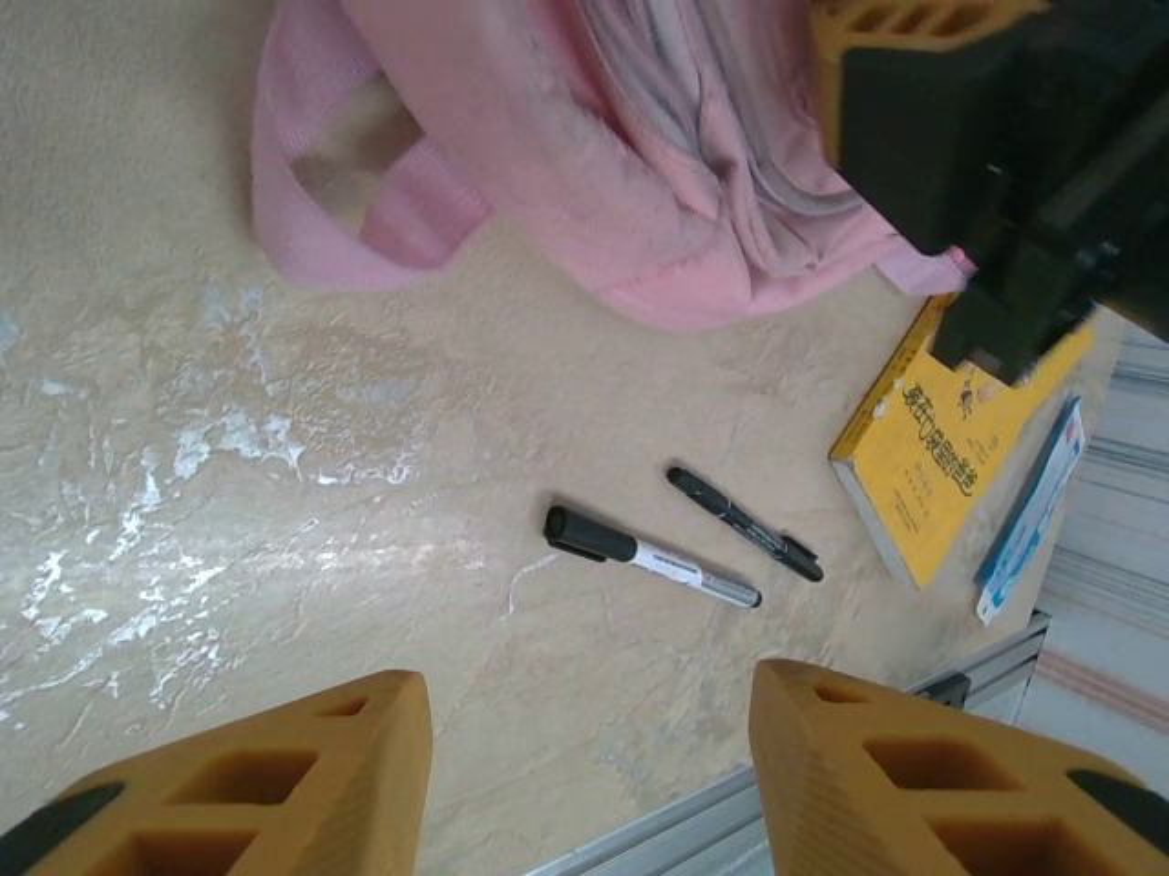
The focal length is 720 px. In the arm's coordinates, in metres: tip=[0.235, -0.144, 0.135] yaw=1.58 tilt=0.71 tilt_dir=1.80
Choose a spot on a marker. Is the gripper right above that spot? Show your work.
Marker: pixel (570, 530)
Spot straight below the gripper: (278, 453)
Offset right in the image ≈ 0.090 m
Offset up in the image ≈ -0.045 m
Image right, in the arm's axes = (cos(yaw), sin(yaw)) = (cos(1.58), sin(1.58)) = (-0.009, 1.000)
Image up, in the arm's axes = (-sin(yaw), cos(yaw)) = (-1.000, -0.009)
Move = offset right * image right + offset up * image up = 0.090 * (-0.009, 1.000) + (-0.045) * (-1.000, -0.009) = (0.044, 0.090) m
New position = tip + move = (0.235, -0.144) + (0.044, 0.090) = (0.279, -0.054) m
Length of the move = sqrt(0.044^2 + 0.090^2) = 0.100 m
Lined up (within 0.02 m)? 0.100 >= 0.02, so no
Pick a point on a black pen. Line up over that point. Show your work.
Black pen: pixel (780, 548)
Spot straight below the gripper: (278, 453)
Offset right in the image ≈ 0.216 m
Offset up in the image ≈ -0.092 m
Image right, in the arm's axes = (cos(yaw), sin(yaw)) = (cos(1.58), sin(1.58)) = (-0.009, 1.000)
Image up, in the arm's axes = (-sin(yaw), cos(yaw)) = (-1.000, -0.009)
Move = offset right * image right + offset up * image up = 0.216 * (-0.009, 1.000) + (-0.092) * (-1.000, -0.009) = (0.090, 0.217) m
New position = tip + move = (0.235, -0.144) + (0.090, 0.217) = (0.325, 0.073) m
Length of the move = sqrt(0.090^2 + 0.217^2) = 0.235 m
Lined up already (within 0.02 m)? 0.235 >= 0.02, so no
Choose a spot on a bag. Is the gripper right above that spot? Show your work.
Bag: pixel (643, 135)
Spot straight below the gripper: (278, 453)
Offset right in the image ≈ 0.076 m
Offset up in the image ≈ 0.077 m
Image right, in the arm's axes = (cos(yaw), sin(yaw)) = (cos(1.58), sin(1.58)) = (-0.009, 1.000)
Image up, in the arm's axes = (-sin(yaw), cos(yaw)) = (-1.000, -0.009)
Move = offset right * image right + offset up * image up = 0.076 * (-0.009, 1.000) + 0.077 * (-1.000, -0.009) = (-0.078, 0.075) m
New position = tip + move = (0.235, -0.144) + (-0.078, 0.075) = (0.157, -0.069) m
Length of the move = sqrt((-0.078)^2 + 0.075^2) = 0.108 m
Lined up (within 0.02 m)? 0.108 >= 0.02, so no
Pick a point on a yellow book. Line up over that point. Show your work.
Yellow book: pixel (926, 442)
Spot straight below the gripper: (278, 453)
Offset right in the image ≈ 0.334 m
Offset up in the image ≈ -0.061 m
Image right, in the arm's axes = (cos(yaw), sin(yaw)) = (cos(1.58), sin(1.58)) = (-0.009, 1.000)
Image up, in the arm's axes = (-sin(yaw), cos(yaw)) = (-1.000, -0.009)
Move = offset right * image right + offset up * image up = 0.334 * (-0.009, 1.000) + (-0.061) * (-1.000, -0.009) = (0.058, 0.335) m
New position = tip + move = (0.235, -0.144) + (0.058, 0.335) = (0.293, 0.191) m
Length of the move = sqrt(0.058^2 + 0.335^2) = 0.340 m
Lined up already (within 0.02 m)? 0.340 >= 0.02, so no
